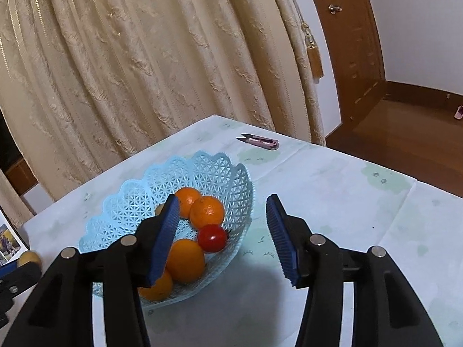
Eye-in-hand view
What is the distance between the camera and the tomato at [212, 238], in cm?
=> 18.4 cm
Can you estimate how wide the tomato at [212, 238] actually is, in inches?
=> 1.2 in
